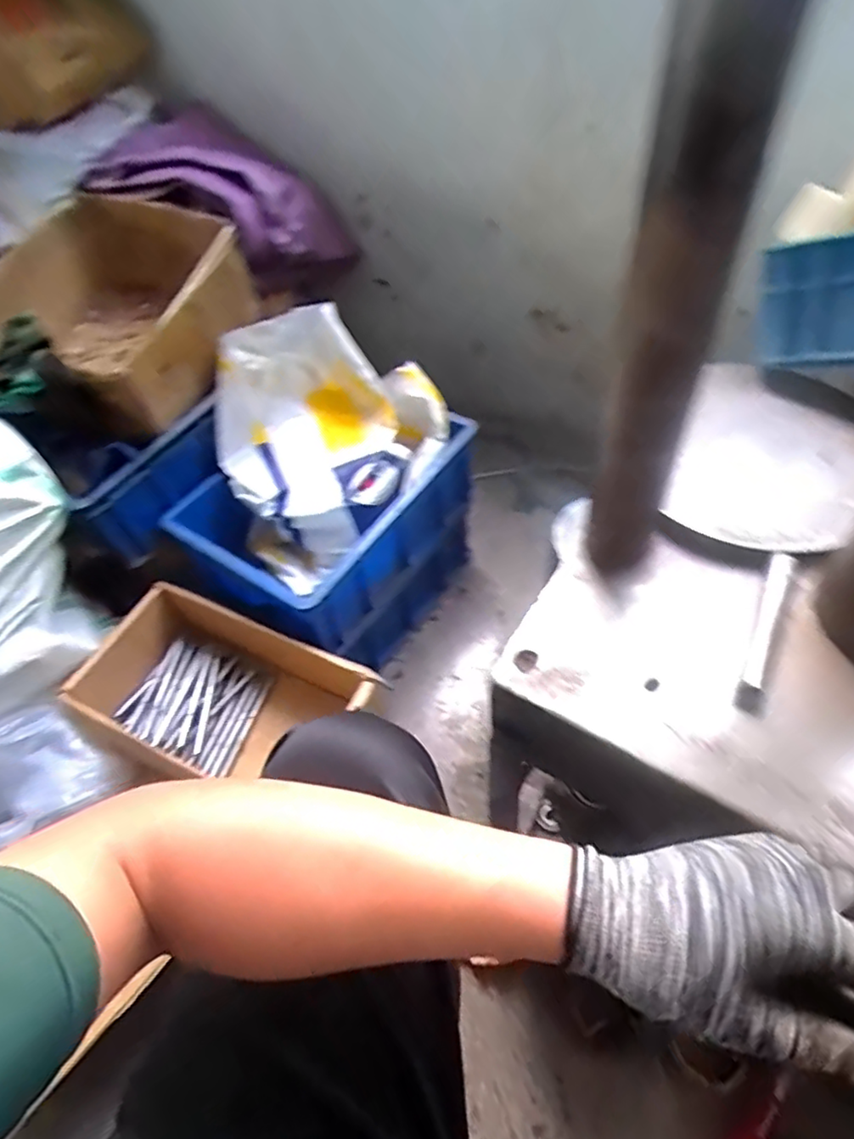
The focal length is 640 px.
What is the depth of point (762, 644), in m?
0.519
